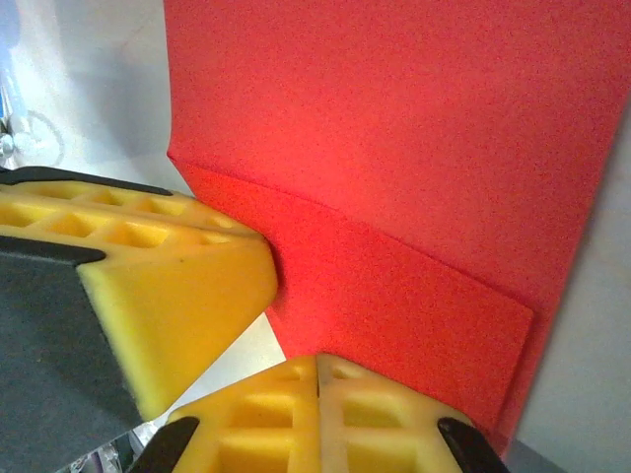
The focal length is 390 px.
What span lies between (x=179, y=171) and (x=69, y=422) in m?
0.070

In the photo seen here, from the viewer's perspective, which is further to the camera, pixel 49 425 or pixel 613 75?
pixel 49 425

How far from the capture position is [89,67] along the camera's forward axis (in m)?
0.148

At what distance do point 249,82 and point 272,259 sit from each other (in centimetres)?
4.0

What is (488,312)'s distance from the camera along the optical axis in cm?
6.0

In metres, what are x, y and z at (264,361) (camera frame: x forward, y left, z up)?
(0.117, 0.015, -0.038)

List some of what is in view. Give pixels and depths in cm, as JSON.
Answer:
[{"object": "paper", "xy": [394, 148], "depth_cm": 6.4}]

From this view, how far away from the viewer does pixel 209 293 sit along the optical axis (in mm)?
79

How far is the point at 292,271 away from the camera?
9.1 cm

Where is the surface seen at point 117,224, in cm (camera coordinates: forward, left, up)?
(8.2, 4.2, 0.3)

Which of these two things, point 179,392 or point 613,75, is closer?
point 613,75

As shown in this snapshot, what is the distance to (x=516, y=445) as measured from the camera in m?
0.064

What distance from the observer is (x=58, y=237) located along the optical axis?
0.073m

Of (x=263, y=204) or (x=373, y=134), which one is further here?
(x=263, y=204)

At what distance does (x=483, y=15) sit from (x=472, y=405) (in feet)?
0.198

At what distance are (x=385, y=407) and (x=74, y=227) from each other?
7.3cm

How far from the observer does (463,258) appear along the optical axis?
2.40 inches

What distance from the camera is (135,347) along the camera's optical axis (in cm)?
7.0
